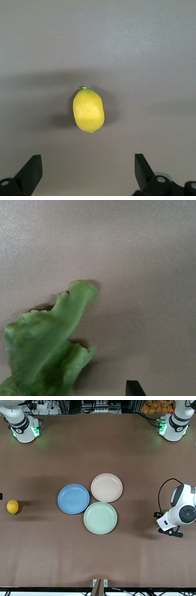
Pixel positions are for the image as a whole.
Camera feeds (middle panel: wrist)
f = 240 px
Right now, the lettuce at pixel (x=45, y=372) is 2.1 cm from the gripper tips.
